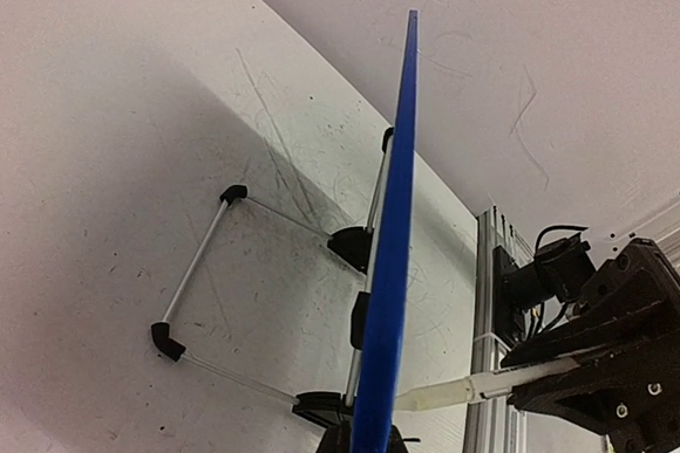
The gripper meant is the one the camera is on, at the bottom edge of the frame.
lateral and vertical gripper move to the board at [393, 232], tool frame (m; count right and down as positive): [0.005, -0.055]
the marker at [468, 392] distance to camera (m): 0.122
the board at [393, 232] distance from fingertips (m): 0.056
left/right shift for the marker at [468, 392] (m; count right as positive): 0.034
